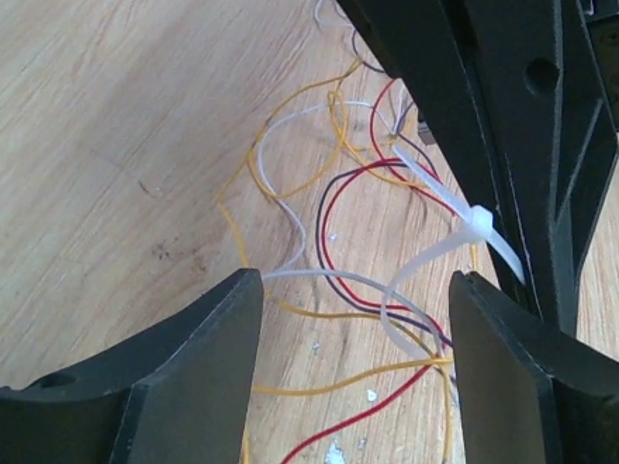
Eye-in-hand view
<question>What's the z-distance of the spot at pixel 335,76 from the camera?</question>
<answer>410 mm.</answer>
<question>How far would I have to move to get from the spot at pixel 213,234 to the spot at pixel 403,311 in a straight line?</question>
<answer>108 mm.</answer>
<question>Which sits further from the lens, the spot at pixel 560,78 or the spot at pixel 217,310?</question>
<answer>The spot at pixel 560,78.</answer>
<question>Straight-line distance, the spot at pixel 335,76 to the spot at pixel 483,69?</question>
<answer>282 mm.</answer>
<question>If I'm looking through this camera, how far away is the spot at pixel 213,234?</question>
<answer>297 mm.</answer>
<question>Which lies at the greater depth: the spot at pixel 403,311 or the spot at pixel 6,56?</question>
<answer>The spot at pixel 6,56.</answer>
